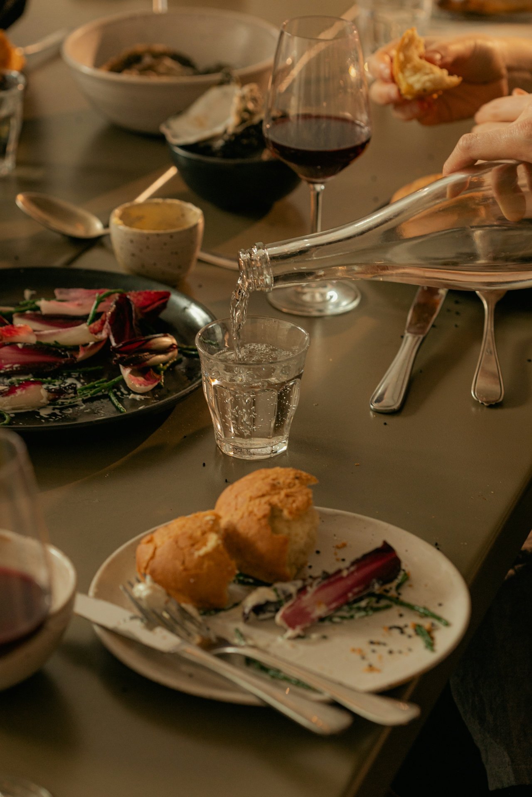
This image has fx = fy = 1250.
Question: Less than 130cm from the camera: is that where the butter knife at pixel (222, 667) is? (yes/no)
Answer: Yes.

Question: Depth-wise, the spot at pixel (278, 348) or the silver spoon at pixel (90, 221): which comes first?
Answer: Of the spot at pixel (278, 348) and the silver spoon at pixel (90, 221), the lower depth value goes to the spot at pixel (278, 348).

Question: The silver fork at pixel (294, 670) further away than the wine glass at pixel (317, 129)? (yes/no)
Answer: No.

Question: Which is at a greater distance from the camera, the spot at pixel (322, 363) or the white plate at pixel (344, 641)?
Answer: When the spot at pixel (322, 363) and the white plate at pixel (344, 641) are compared by camera distance, the farther is the spot at pixel (322, 363).

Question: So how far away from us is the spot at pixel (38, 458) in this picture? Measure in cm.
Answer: The spot at pixel (38, 458) sits 80cm from the camera.

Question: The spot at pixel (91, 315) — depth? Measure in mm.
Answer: In camera coordinates, the spot at pixel (91, 315) has a depth of 910mm.

